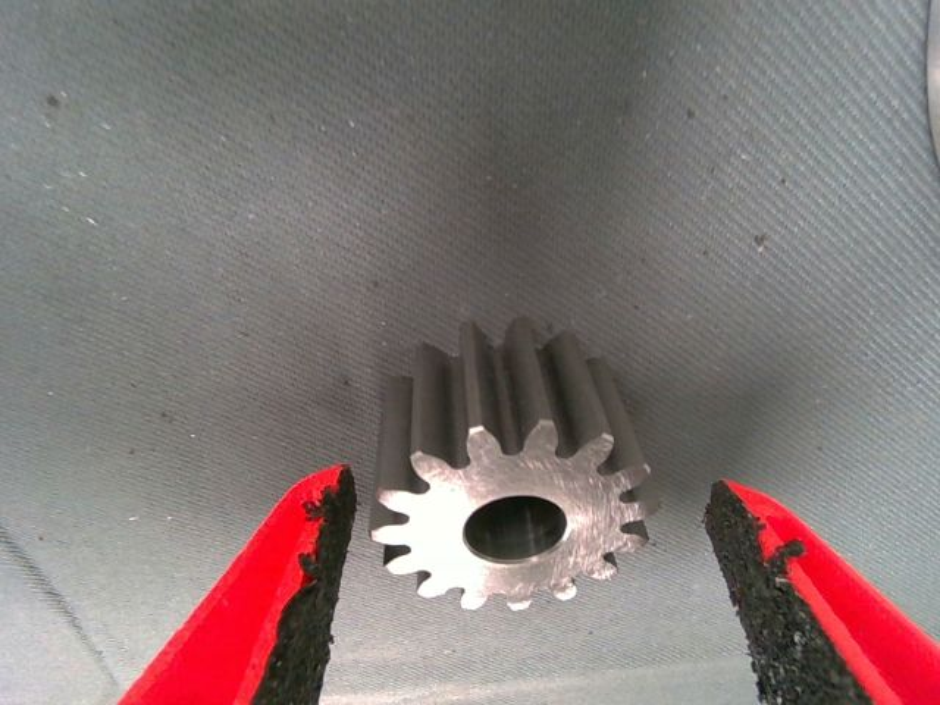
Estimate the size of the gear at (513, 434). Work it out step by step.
Real span ≈ 4.6 cm
Edge pixels: (513, 323), (513, 608)
Span in the image = 608 − 323 = 285 px
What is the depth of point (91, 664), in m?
0.139
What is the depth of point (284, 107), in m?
0.069
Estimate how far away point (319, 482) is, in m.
0.089
